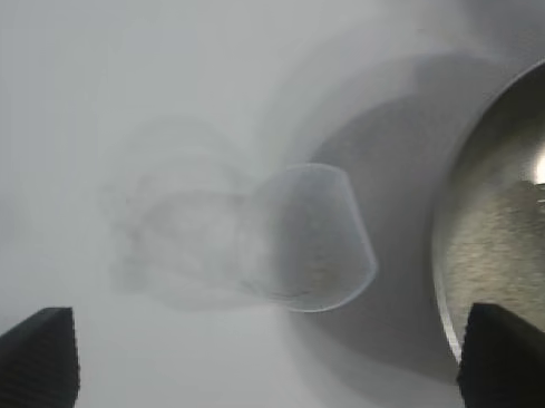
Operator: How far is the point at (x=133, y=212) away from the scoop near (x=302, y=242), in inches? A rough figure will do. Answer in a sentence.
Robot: The direct distance between the point at (x=133, y=212) and the scoop near (x=302, y=242) works out to 4 inches.
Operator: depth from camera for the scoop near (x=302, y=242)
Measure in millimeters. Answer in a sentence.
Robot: In camera coordinates, the scoop near (x=302, y=242) has a depth of 359 millimeters.
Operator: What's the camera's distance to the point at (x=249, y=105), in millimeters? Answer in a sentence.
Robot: Along the camera's viewing axis, the point at (x=249, y=105) is 369 millimeters out.
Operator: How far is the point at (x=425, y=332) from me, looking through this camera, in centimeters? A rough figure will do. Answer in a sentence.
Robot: The point at (x=425, y=332) has a depth from the camera of 36 centimeters.
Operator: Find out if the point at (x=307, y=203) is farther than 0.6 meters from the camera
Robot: nope
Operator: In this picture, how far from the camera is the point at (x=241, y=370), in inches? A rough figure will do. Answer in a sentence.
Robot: In camera coordinates, the point at (x=241, y=370) has a depth of 14 inches.
